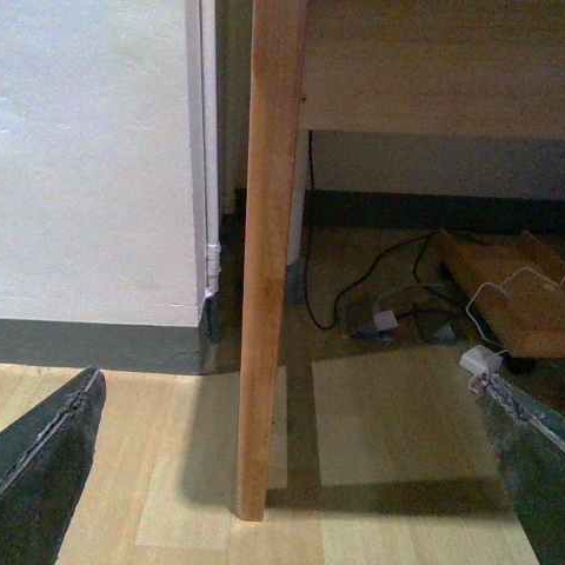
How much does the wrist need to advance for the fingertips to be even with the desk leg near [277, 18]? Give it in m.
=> Around 0.307 m.
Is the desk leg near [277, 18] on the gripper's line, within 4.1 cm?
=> No.
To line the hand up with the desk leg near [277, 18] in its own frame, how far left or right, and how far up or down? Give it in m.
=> Right: 0.012 m, then up: 0.070 m.
